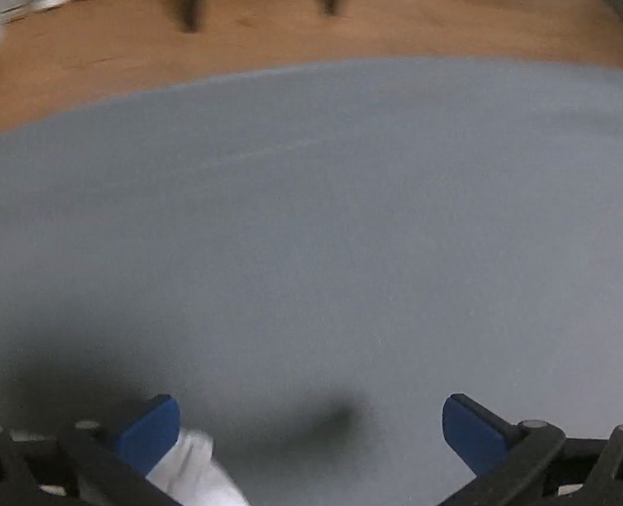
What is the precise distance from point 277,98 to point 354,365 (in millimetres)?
134

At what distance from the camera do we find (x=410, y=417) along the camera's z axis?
168 mm

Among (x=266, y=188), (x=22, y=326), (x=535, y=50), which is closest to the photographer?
(x=22, y=326)

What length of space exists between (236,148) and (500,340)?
151 mm

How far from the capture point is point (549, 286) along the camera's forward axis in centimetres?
21.0

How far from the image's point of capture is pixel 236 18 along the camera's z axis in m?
1.072

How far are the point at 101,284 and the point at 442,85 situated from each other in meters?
0.213

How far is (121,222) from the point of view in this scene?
174 mm

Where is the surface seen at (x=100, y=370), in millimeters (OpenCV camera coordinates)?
(-81, 44, 151)

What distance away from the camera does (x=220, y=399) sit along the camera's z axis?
156 mm

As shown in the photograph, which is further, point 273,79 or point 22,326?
point 273,79

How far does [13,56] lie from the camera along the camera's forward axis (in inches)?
35.60

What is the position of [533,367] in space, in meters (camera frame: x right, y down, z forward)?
(0.108, 0.054, 0.190)

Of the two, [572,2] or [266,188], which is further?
[572,2]

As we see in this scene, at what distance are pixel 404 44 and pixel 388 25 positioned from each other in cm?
8.8

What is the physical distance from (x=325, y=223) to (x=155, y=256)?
0.240ft

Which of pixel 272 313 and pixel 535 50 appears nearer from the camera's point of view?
pixel 272 313

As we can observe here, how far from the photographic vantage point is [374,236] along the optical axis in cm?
19.5

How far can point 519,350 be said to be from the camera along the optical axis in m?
0.191

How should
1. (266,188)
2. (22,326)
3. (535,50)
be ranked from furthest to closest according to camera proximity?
(535,50) → (266,188) → (22,326)

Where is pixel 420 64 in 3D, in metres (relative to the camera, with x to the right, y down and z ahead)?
(0.065, -0.116, 0.247)

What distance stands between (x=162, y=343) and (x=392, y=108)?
16.5cm

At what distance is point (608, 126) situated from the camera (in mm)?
285
